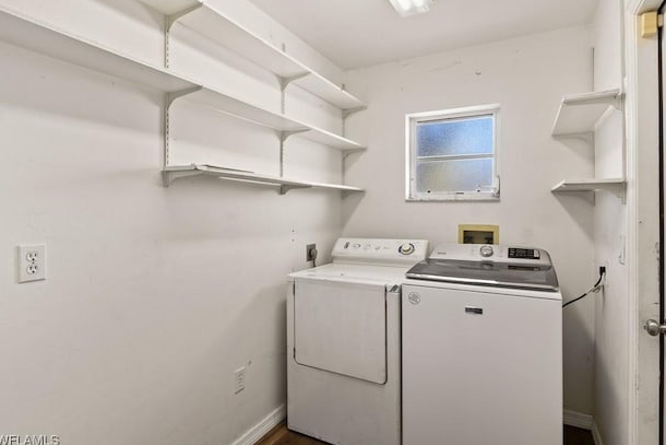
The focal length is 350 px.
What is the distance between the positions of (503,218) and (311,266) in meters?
1.36

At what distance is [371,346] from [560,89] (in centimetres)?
196

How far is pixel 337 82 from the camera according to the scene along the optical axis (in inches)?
111

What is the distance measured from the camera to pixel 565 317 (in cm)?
223

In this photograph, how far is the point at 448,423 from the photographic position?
1711mm

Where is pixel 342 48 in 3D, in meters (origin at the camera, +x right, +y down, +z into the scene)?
(0.07, -1.24, 2.50)

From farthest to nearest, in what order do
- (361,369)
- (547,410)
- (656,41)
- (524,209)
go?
(524,209) > (361,369) > (547,410) > (656,41)

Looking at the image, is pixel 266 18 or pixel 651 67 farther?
pixel 266 18

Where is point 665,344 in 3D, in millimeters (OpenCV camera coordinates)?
(1149, 422, 1218)

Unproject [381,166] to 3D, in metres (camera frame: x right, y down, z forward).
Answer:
(0.38, -0.44, 2.75)

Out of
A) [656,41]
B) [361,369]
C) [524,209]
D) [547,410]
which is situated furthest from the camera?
[524,209]

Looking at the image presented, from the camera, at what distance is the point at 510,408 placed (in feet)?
5.17

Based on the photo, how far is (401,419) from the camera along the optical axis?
1.83 m

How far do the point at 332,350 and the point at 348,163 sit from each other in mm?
1515

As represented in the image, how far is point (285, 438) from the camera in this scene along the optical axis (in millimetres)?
2057

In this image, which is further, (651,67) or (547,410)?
(547,410)

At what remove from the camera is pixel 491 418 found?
1.61 m

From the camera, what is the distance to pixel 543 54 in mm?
2249

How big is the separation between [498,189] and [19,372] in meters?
2.56

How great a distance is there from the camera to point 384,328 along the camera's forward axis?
1.83 m

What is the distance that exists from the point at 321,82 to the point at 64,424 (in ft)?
6.80

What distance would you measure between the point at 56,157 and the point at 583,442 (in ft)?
9.56

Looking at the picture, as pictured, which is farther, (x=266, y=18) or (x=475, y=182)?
(x=475, y=182)
